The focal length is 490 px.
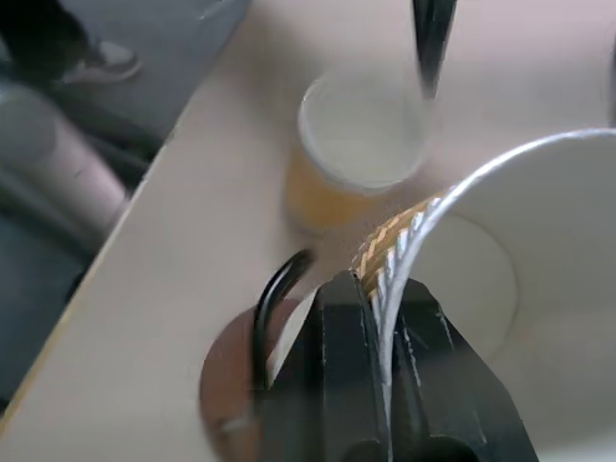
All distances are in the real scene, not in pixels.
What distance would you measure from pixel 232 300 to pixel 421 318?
0.789ft

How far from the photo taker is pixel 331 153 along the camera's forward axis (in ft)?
0.844

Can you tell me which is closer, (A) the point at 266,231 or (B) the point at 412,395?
(B) the point at 412,395

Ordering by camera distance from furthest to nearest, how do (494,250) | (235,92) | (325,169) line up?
(235,92) → (325,169) → (494,250)

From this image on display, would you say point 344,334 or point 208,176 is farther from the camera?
point 208,176

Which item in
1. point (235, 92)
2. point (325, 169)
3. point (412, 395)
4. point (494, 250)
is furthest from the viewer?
point (235, 92)

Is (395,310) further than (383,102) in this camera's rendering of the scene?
No

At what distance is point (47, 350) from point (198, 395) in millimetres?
83

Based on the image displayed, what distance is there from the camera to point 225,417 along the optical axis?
26.9 cm

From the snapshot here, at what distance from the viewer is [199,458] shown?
0.260 m

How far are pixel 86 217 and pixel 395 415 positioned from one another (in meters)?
0.470

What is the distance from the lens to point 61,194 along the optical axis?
460 mm

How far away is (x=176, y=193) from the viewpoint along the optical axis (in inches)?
12.50

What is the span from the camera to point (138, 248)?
297mm

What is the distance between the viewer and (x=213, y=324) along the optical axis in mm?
292

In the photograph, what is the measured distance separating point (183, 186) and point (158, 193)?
17mm

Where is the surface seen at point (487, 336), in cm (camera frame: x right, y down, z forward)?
(5.3, 3.1, 14.3)

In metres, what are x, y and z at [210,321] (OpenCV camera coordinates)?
(-0.057, 0.054, 0.292)

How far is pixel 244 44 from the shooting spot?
382 mm

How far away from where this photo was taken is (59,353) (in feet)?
0.861

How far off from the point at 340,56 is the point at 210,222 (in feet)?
0.611

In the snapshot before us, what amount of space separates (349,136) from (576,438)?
0.185 metres

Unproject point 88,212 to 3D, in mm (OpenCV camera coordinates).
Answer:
(-210, -18, 475)
